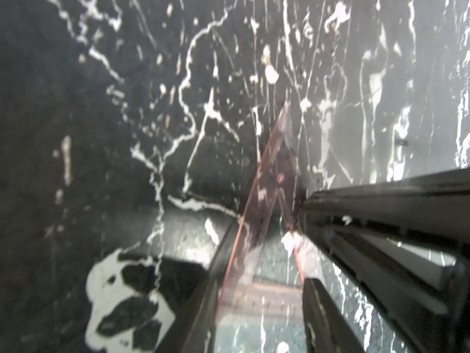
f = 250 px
[INFO] end effector approach offset of the set square at x=268, y=179 (millimetres): 30
[INFO] wrist image vertical delta from the gripper axis to the set square at x=268, y=179 (millimetres; count down as positive): -28
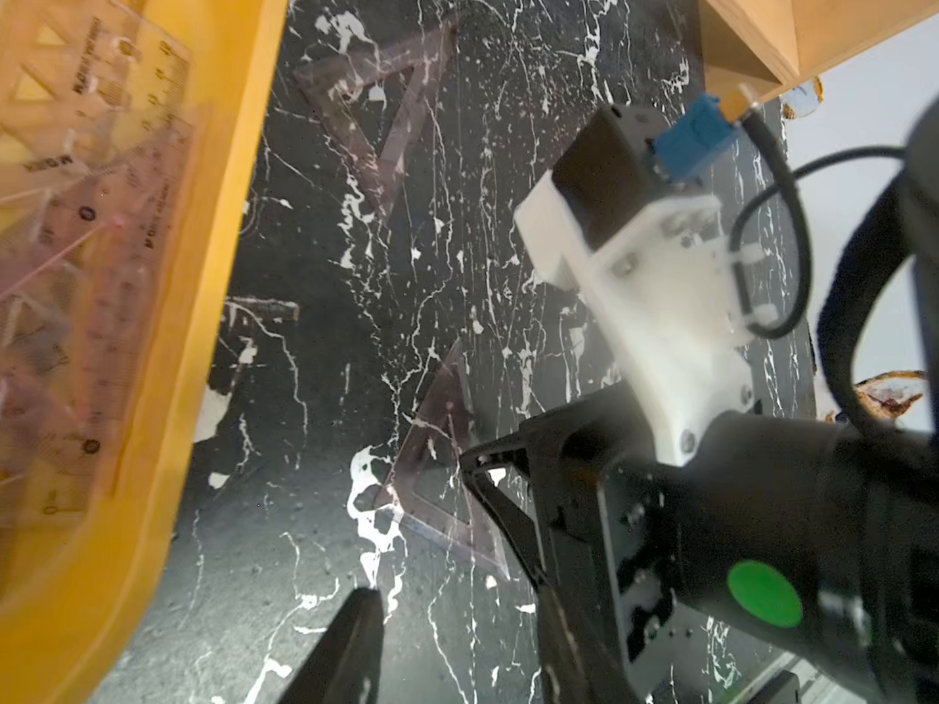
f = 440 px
[INFO] end effector approach offset of the tray at x=217, y=250 (millimetres): 44
[INFO] wrist image vertical delta from the gripper axis to the tray at x=217, y=250 (millimetres; use signs: + is down): -63
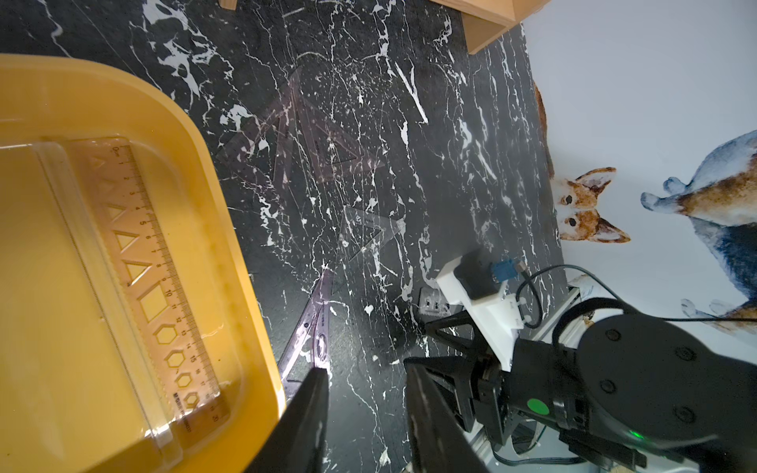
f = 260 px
[INFO] end effector approach offset of the set squares at x=365, y=233 (millimetres): 198
